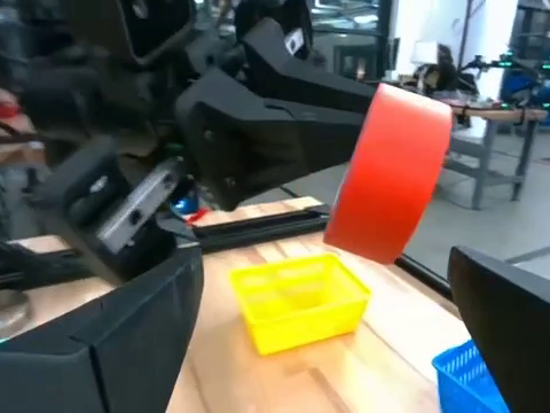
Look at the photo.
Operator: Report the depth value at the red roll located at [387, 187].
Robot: approx. 11.2 centimetres
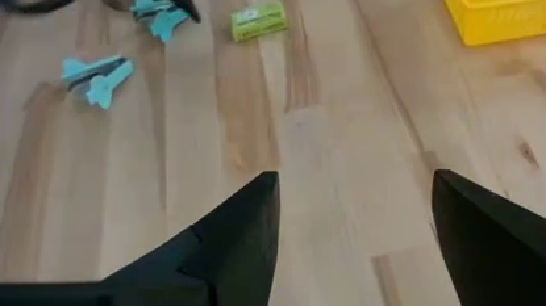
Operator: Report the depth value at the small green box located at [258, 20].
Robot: approx. 39.1 centimetres
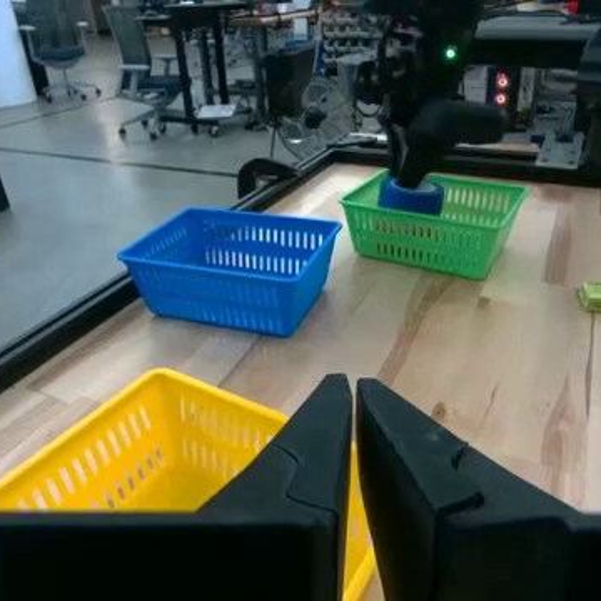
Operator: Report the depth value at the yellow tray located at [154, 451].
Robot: approx. 29.9 centimetres
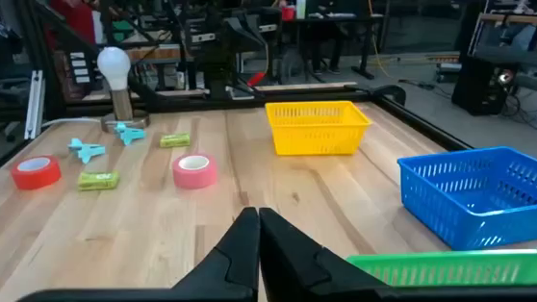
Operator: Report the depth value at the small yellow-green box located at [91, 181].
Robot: approx. 43.0 centimetres
